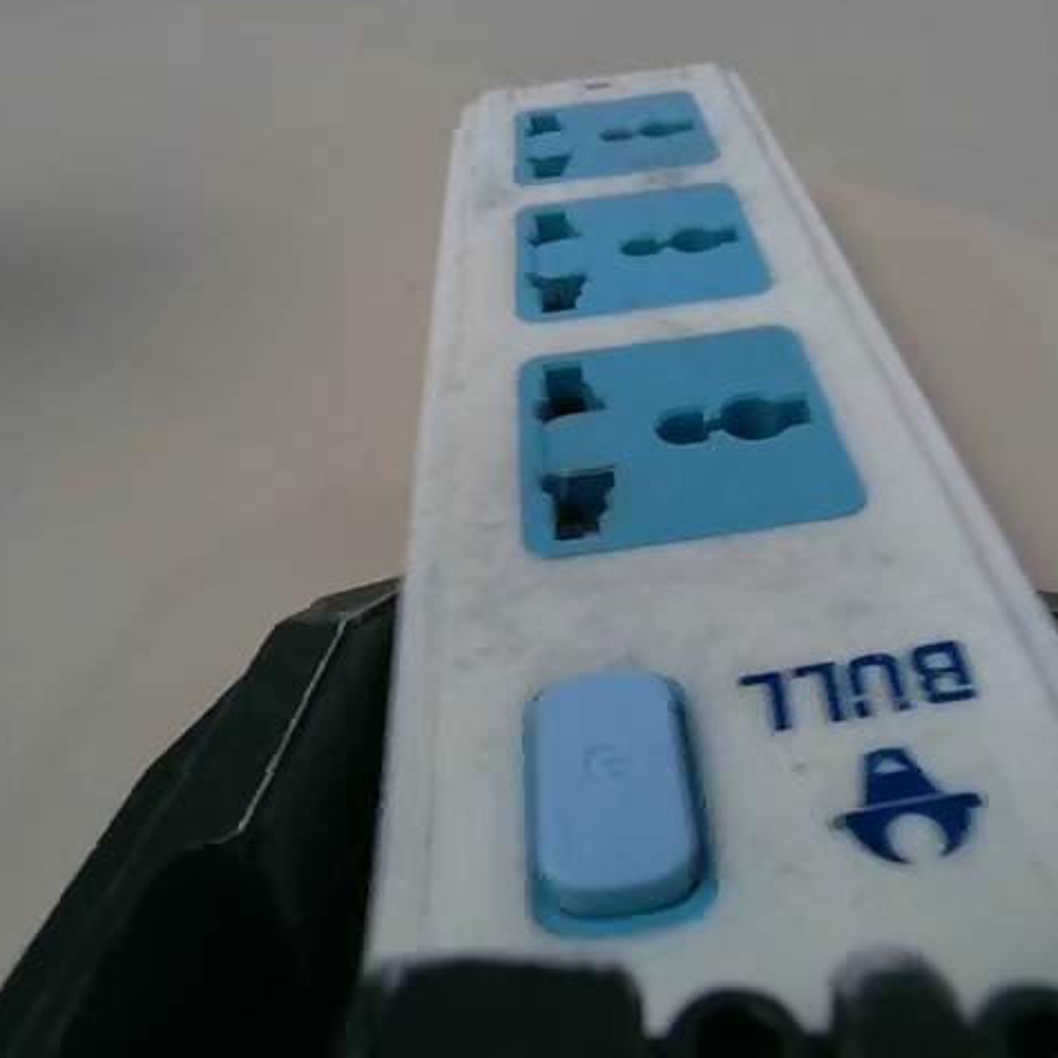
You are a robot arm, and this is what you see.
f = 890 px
Prompt: Suppose the camera sits at the origin with axes x right, y down, z forward. Where, in cm, is the power strip?
Response: (1.0, 1.5, 6.9)

Prompt: Tell me the coordinates of the pale blue switch in the camera's frame of reference, where the axes are x right, y down, z forward, in cm.
Response: (0.0, 2.2, 6.2)

